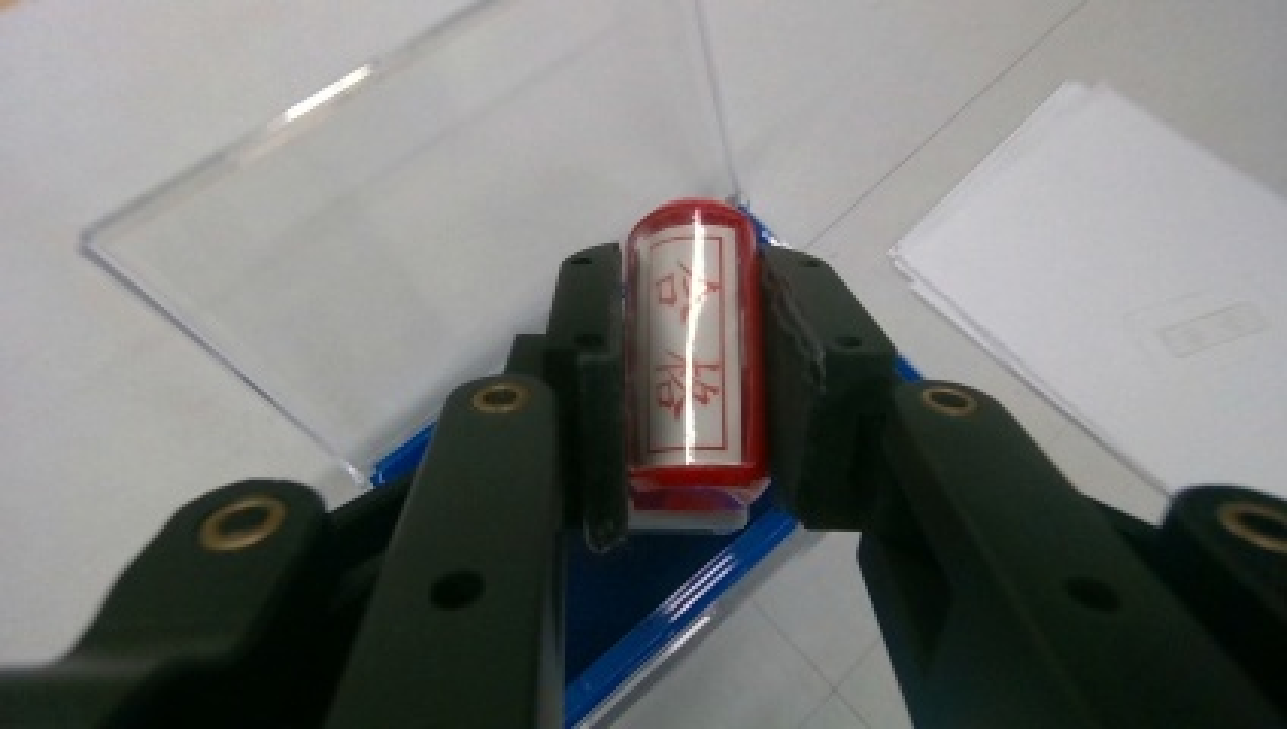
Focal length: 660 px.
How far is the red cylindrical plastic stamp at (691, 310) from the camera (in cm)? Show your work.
True size ~ 4.9 cm
Endpoints: (687, 201), (700, 507)
Size in pixels = sqrt((700 - 687)**2 + (507 - 201)**2) = 306 px
Distance from the camera = focal length * true size / size in pixels = 660 * 4.9 / 306 = 10.6 cm
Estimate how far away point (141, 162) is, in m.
0.236
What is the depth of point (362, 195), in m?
0.226
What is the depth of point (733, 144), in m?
0.229
